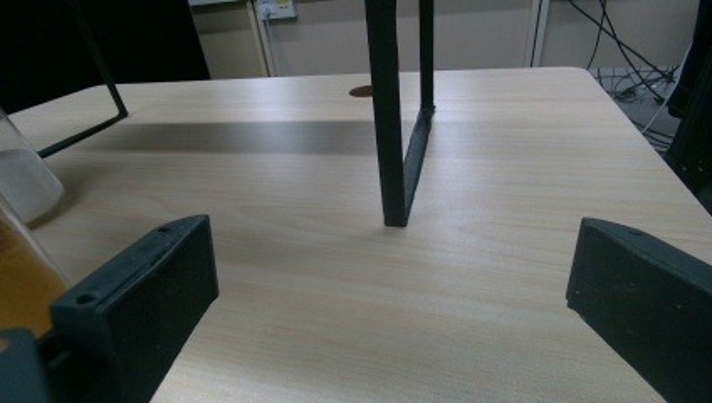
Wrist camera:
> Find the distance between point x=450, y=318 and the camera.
14.8 cm
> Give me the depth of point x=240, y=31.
141.9 cm
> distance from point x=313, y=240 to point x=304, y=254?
1.1 cm
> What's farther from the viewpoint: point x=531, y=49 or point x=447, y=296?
point x=531, y=49
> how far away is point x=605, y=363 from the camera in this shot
12.6 cm
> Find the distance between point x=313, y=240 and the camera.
19.9 cm
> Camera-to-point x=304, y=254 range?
19.1 cm
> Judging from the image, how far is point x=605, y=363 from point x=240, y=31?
157.4 cm
